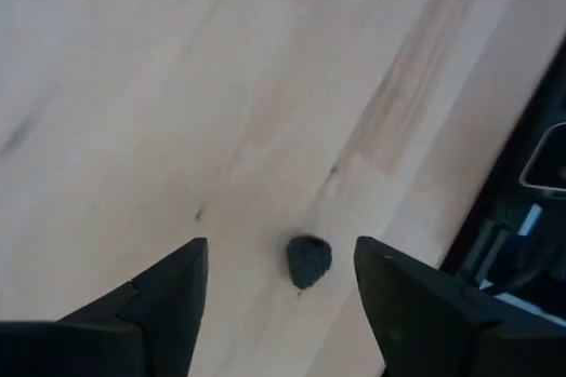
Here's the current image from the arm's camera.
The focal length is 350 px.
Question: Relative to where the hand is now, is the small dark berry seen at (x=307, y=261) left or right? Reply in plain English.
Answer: Relative to the gripper, the small dark berry seen at (x=307, y=261) is on the right.

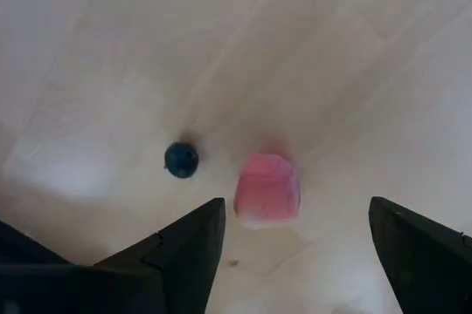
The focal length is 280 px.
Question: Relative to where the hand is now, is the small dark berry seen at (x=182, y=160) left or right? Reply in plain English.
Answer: Relative to the gripper, the small dark berry seen at (x=182, y=160) is on the left.

